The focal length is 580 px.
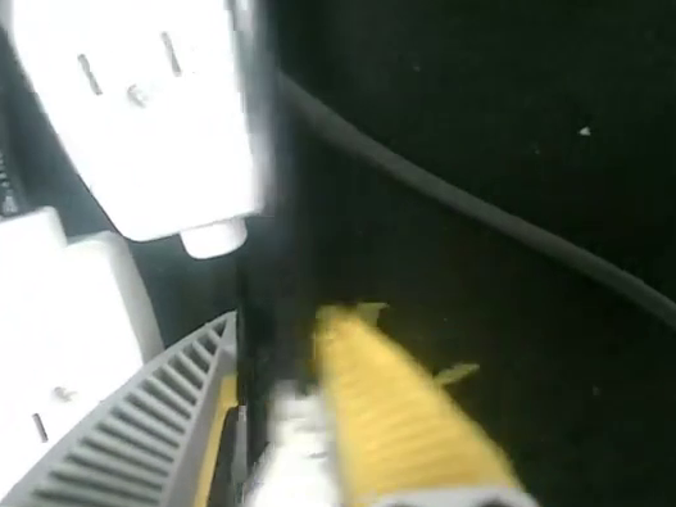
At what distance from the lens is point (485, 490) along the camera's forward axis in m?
0.08

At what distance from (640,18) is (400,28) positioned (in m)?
0.04

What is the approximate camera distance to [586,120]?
11.3 centimetres

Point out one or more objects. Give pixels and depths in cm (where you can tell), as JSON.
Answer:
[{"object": "slotted socket", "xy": [137, 91], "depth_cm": 7.9}, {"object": "white block", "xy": [48, 335], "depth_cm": 9.4}, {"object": "thicker black cable", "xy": [482, 218]}]

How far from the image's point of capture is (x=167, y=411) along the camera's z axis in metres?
0.09

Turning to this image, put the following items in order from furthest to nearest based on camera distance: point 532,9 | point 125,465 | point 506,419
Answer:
point 506,419 → point 532,9 → point 125,465

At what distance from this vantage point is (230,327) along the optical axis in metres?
0.12

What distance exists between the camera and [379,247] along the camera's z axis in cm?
11.8

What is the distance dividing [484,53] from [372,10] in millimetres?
22

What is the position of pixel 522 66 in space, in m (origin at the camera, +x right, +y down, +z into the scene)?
(0.034, -0.034, 0.109)

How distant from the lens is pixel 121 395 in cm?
9.3

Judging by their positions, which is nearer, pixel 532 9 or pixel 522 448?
pixel 532 9

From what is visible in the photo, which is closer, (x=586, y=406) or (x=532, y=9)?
(x=532, y=9)

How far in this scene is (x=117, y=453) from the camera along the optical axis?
0.09m

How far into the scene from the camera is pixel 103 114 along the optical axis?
8.0 centimetres

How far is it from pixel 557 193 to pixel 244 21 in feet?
0.23

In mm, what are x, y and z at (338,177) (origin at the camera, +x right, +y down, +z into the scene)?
(0, -15, 113)

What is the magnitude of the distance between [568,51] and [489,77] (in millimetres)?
15
